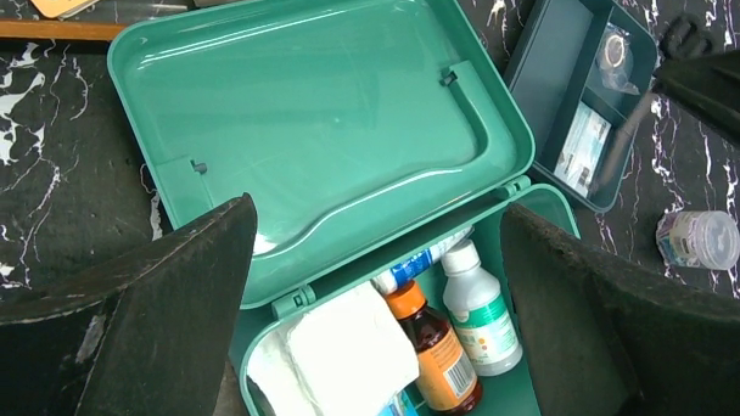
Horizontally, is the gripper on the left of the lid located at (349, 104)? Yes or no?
no
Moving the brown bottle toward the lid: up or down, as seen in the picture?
up
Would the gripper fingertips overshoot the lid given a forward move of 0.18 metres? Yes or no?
yes
